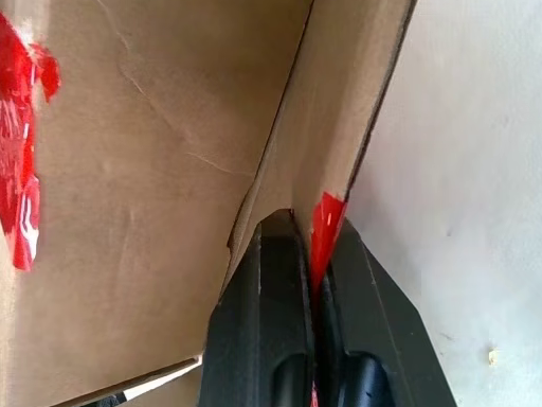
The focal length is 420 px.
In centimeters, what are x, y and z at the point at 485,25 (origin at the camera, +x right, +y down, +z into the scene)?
(5.1, -4.2, 9.6)

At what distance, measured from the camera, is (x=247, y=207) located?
12.2 centimetres

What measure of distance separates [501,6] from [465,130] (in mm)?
29

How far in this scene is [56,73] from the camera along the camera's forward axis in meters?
0.076

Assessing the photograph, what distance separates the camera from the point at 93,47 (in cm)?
7.7

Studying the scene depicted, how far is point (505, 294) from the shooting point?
0.099m

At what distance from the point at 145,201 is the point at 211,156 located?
0.020 m

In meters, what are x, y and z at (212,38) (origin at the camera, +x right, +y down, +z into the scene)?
(-0.013, -0.036, 0.091)

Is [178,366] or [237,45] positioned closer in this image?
[237,45]

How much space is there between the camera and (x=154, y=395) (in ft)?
0.426

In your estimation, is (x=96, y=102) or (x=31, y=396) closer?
(x=96, y=102)

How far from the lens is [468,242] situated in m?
0.104

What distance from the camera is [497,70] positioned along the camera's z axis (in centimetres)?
9.5

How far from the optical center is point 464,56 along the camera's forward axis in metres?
0.100

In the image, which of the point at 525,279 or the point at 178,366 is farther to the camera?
the point at 178,366

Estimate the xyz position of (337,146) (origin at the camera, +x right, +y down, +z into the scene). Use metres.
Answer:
(0.010, -0.008, 0.062)

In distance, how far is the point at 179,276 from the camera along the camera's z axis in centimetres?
11.8

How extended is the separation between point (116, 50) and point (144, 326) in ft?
0.246

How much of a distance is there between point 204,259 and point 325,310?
0.063 m

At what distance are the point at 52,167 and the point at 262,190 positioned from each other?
5.4 centimetres
